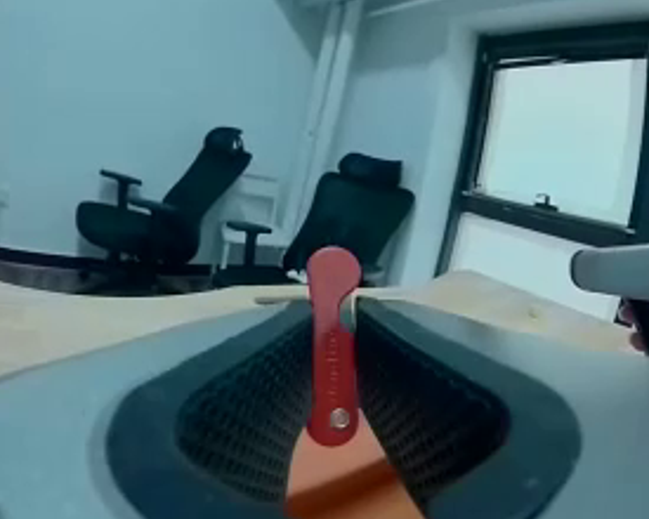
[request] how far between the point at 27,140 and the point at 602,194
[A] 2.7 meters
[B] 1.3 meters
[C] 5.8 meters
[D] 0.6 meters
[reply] A
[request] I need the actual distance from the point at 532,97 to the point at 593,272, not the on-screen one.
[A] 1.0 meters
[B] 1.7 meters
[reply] B
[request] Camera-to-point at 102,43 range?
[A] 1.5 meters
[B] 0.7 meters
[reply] A
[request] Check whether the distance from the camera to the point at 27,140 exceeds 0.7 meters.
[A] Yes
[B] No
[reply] A
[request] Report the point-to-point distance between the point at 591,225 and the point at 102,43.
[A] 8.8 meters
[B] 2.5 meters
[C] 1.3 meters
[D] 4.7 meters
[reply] B
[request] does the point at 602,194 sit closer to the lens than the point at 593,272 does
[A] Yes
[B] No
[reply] B
